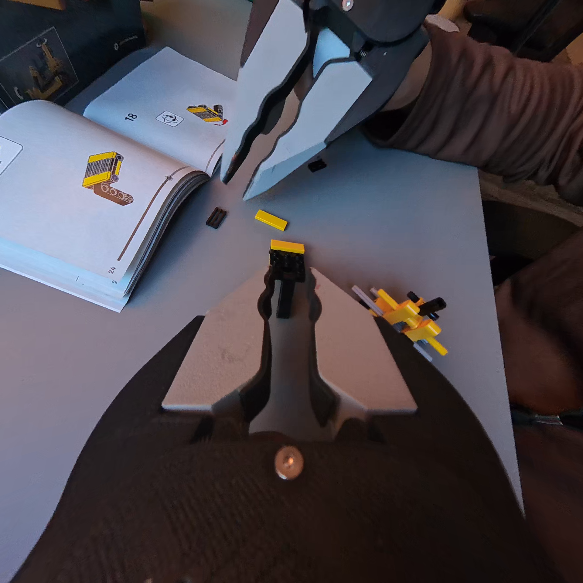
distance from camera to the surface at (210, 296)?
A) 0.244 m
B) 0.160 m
B

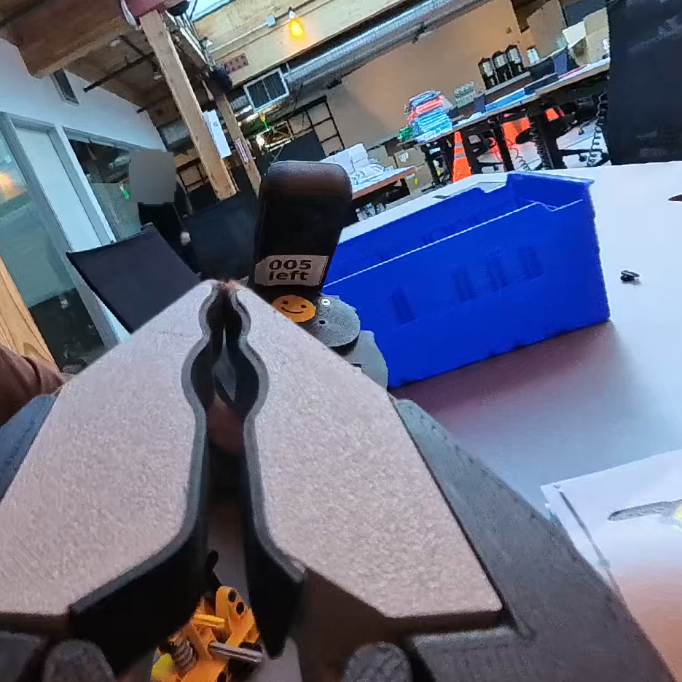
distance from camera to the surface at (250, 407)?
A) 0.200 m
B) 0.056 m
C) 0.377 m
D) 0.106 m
D

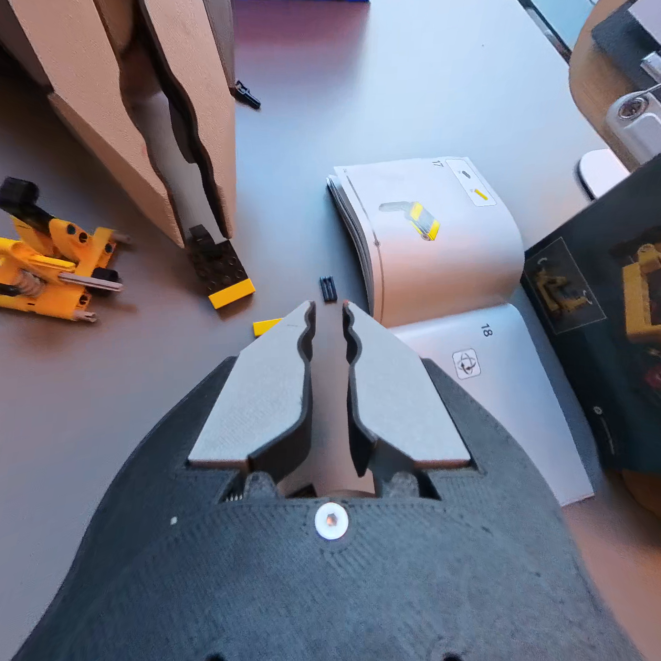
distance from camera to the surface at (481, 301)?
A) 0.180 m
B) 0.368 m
A

